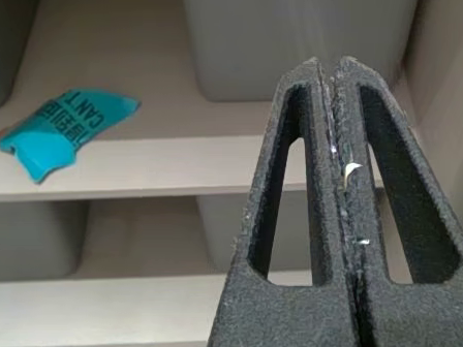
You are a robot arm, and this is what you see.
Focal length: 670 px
Input: Can the hand, opened 4 inches, get around the teal-blue wrapper at pixel (44, 140)? Answer yes or no.
Output: Yes
Input: How much distance separates the camera from the teal-blue wrapper at pixel (44, 140)?
Output: Close to 28.0 inches.
Input: What's the real length of the teal-blue wrapper at pixel (44, 140), longest dimension?
Output: 4.8 inches.
